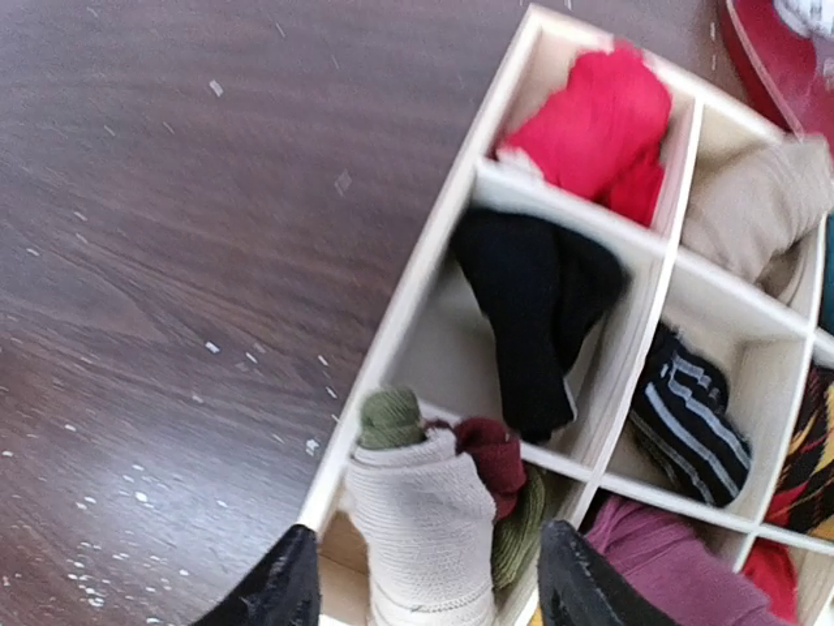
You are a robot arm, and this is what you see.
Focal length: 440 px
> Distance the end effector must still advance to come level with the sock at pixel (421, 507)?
Approx. 25 mm
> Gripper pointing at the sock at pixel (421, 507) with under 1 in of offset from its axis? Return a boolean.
True
